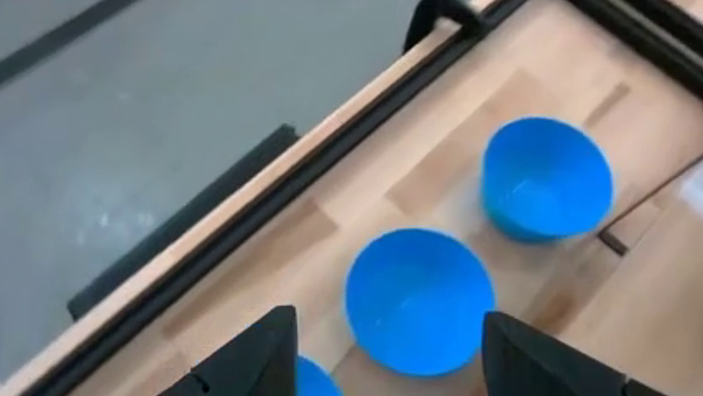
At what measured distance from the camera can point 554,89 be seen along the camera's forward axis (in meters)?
0.59

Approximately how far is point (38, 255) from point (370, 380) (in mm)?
1171

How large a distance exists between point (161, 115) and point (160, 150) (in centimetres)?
11.4

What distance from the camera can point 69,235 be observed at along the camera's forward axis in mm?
1326

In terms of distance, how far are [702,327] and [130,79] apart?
1.56 m

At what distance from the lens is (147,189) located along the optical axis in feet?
4.60

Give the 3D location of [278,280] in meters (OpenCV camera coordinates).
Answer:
(-0.065, 0.073, 0.465)

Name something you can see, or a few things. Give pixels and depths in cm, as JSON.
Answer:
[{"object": "blue bowls", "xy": [418, 301], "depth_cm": 46.3}]

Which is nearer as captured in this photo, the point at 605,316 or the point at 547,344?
the point at 547,344

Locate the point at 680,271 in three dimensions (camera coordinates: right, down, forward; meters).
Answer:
(0.212, 0.048, 0.339)

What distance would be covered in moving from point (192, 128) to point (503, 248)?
3.887 ft

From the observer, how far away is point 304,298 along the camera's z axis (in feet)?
1.51

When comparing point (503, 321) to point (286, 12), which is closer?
point (503, 321)

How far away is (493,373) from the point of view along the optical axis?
0.10m

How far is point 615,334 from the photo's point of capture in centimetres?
31.7

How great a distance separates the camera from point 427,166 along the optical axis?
1.742 ft

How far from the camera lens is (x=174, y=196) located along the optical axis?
1.40 m

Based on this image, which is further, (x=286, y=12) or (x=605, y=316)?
(x=286, y=12)
